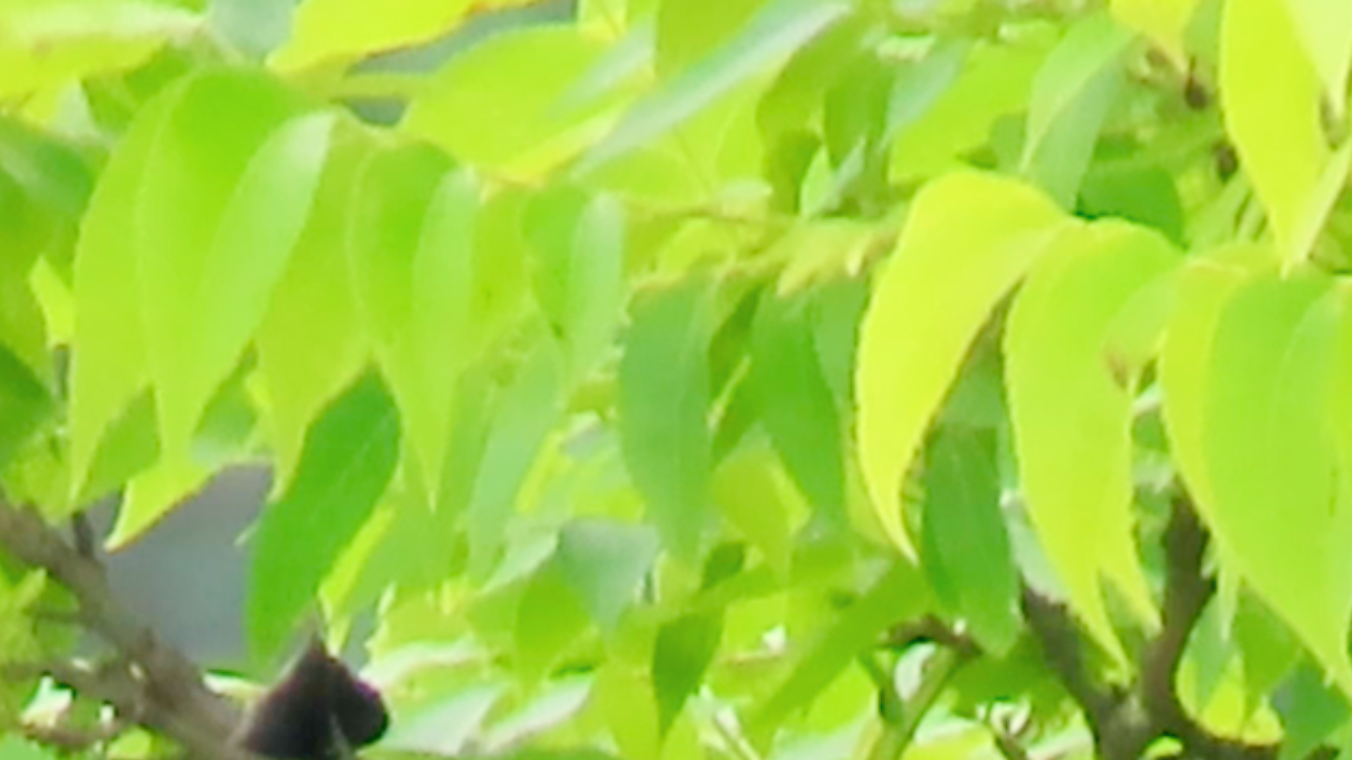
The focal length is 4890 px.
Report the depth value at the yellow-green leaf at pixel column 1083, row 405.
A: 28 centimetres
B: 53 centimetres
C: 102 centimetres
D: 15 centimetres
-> C: 102 centimetres
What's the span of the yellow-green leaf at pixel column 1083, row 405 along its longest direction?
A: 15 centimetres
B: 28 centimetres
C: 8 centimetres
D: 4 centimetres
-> C: 8 centimetres
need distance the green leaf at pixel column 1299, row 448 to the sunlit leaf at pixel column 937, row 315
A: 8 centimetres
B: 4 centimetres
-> A: 8 centimetres
